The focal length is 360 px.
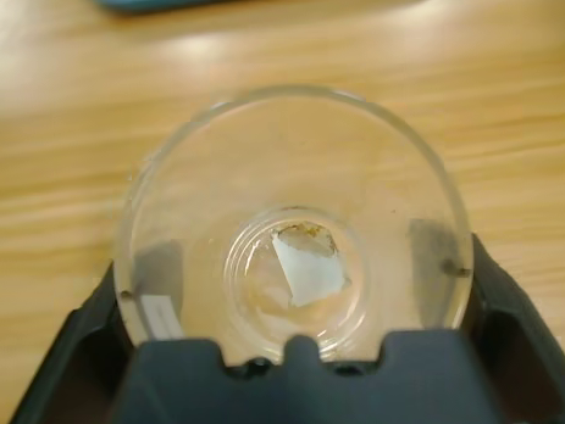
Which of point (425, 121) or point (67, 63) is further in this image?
point (67, 63)

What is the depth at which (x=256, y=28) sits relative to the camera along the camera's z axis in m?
0.238

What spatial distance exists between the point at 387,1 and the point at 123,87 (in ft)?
0.549

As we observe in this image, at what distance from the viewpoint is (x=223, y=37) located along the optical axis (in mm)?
239

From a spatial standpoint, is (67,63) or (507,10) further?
(67,63)

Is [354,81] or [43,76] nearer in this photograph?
[354,81]

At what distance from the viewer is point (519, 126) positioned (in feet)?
0.667

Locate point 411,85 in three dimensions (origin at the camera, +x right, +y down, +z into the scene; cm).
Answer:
(7.4, -7.2, 21.7)

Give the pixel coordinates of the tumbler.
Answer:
[294,221]

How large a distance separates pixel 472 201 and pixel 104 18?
0.828 ft

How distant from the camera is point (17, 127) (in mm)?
238

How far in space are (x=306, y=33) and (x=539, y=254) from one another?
0.182 metres

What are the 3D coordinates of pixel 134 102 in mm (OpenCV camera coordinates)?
(-89, -65, 233)

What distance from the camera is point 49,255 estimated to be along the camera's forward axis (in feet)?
0.692

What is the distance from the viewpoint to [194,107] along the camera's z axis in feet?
0.748

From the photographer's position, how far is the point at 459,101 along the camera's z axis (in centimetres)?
21.1

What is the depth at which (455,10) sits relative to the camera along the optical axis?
0.227 meters
